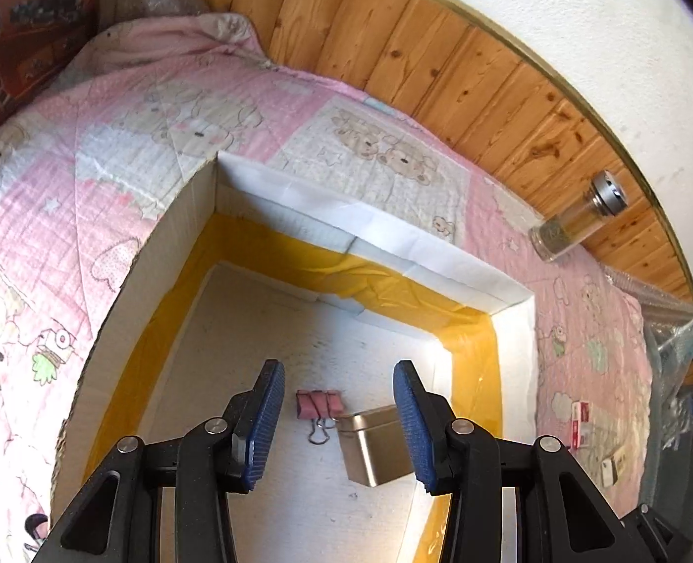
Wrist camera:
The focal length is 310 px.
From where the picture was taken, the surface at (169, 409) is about 18cm away.
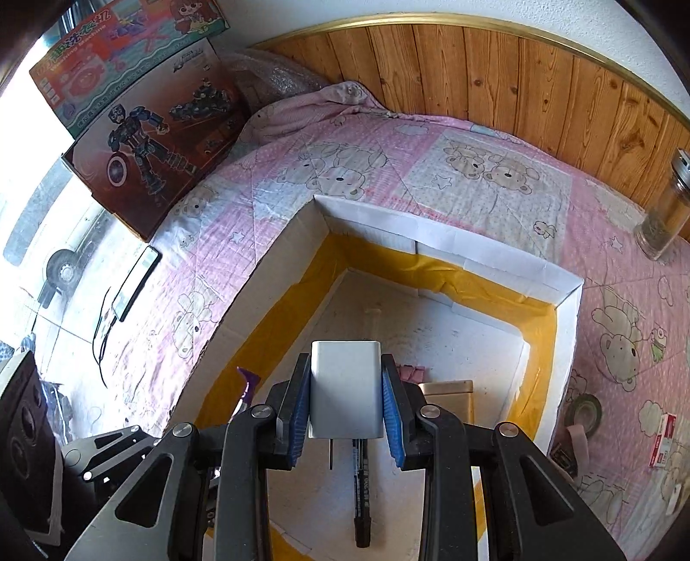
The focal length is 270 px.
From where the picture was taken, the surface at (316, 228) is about 23cm away.
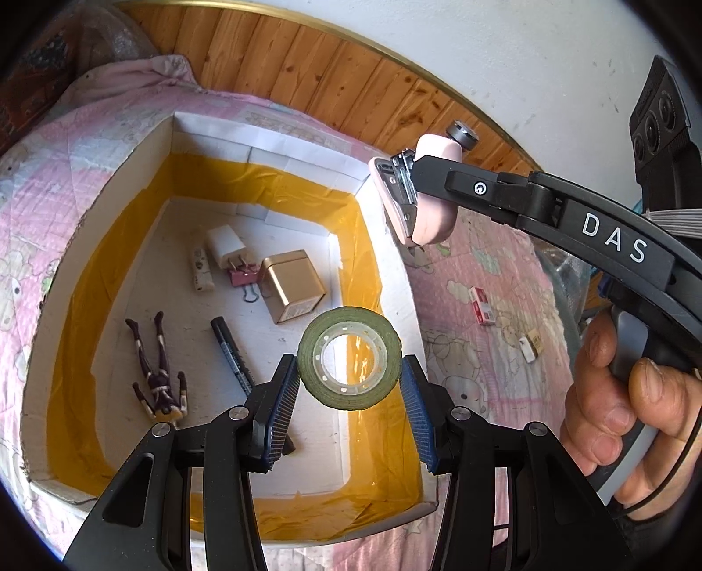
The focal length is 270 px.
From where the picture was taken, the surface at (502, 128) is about 51cm away.
